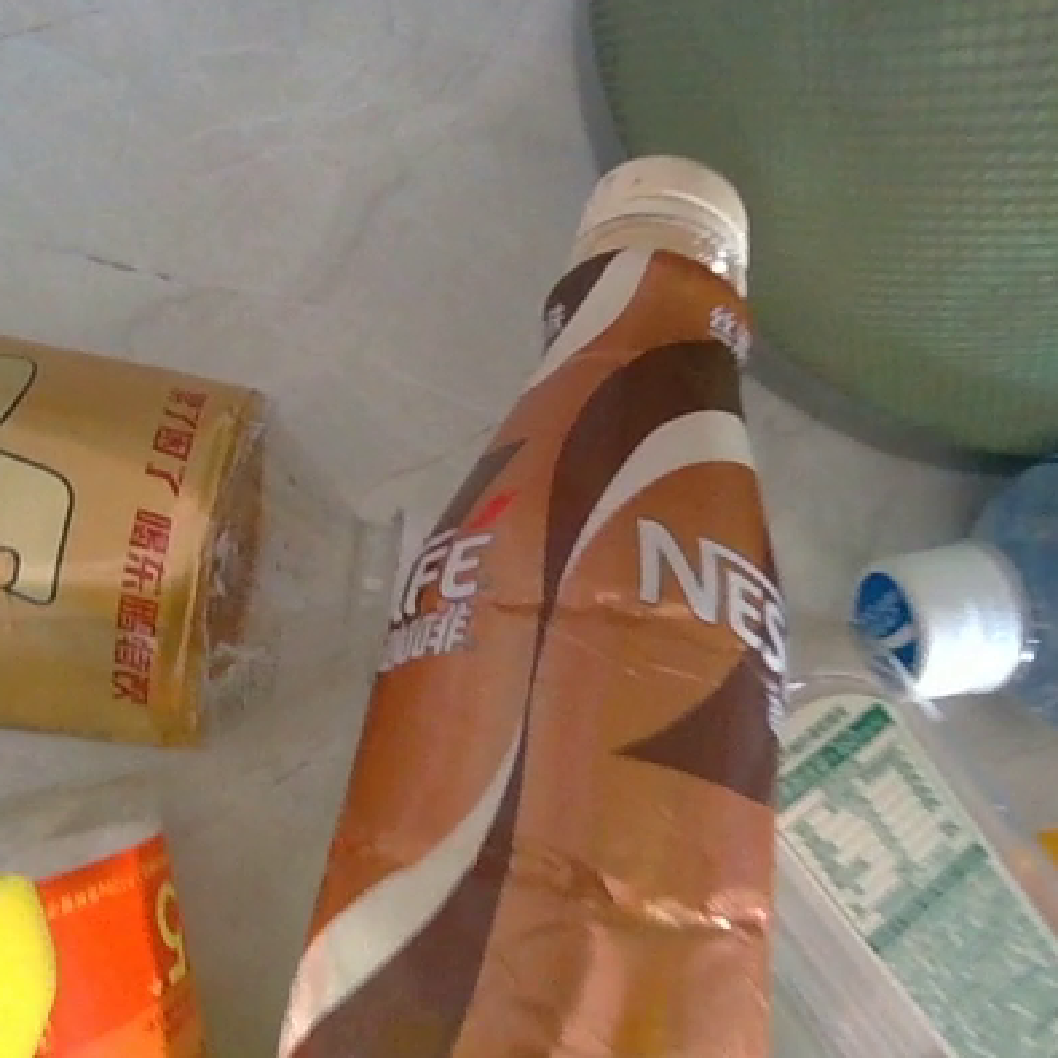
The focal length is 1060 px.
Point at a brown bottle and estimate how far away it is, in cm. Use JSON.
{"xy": [555, 796], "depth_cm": 11.8}
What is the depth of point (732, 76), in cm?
19.2
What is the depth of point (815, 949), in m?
0.173
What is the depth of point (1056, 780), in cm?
25.2
